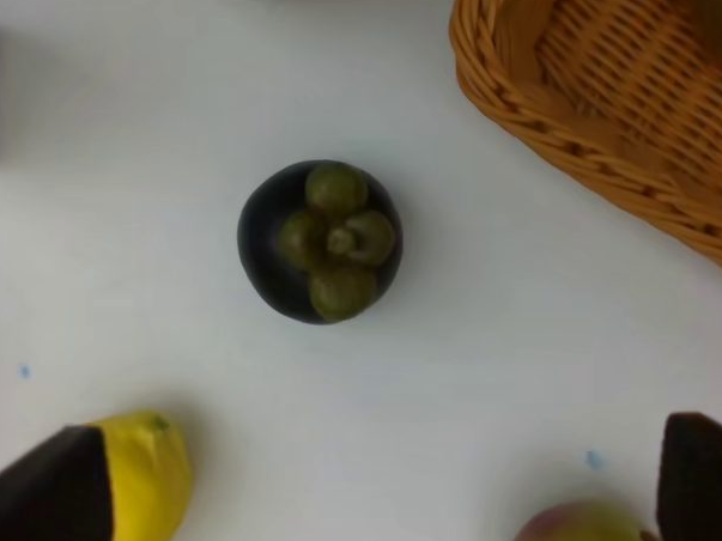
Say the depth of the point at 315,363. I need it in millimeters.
Approx. 311 mm
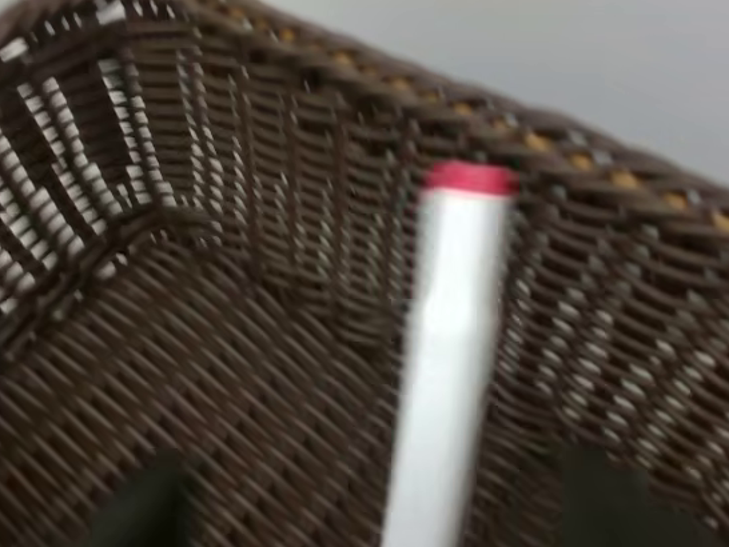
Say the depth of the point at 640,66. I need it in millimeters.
Approx. 277 mm
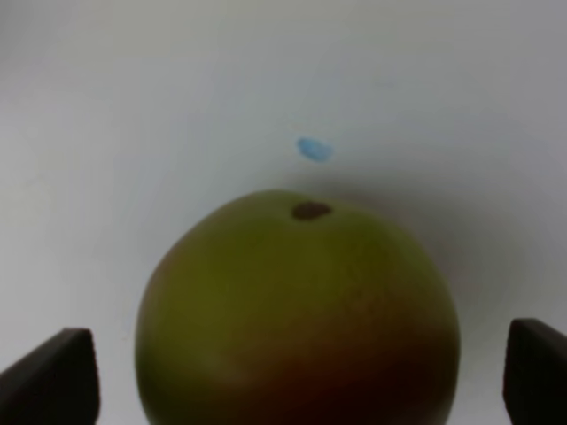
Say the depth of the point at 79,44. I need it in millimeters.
Approx. 167 mm
